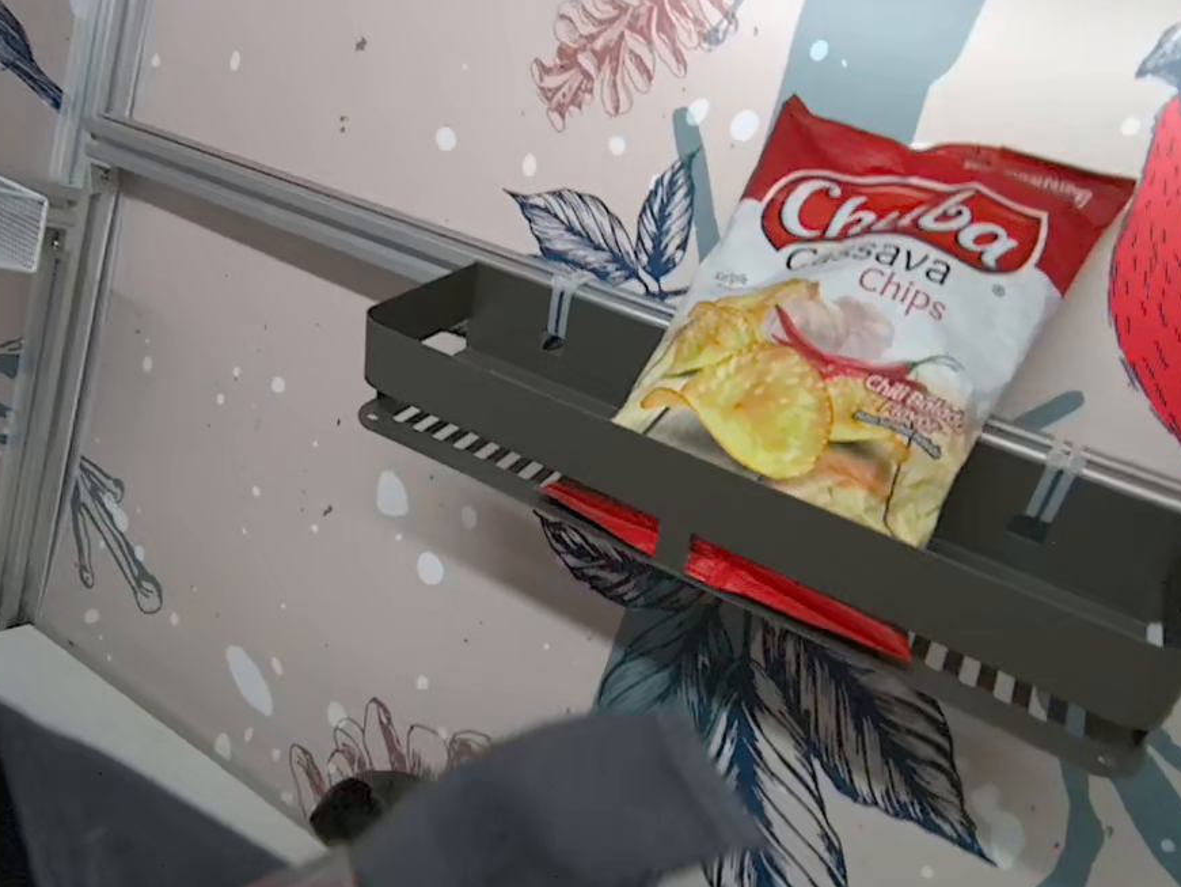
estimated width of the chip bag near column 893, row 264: 6.3 inches.
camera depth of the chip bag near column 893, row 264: 17.6 inches.
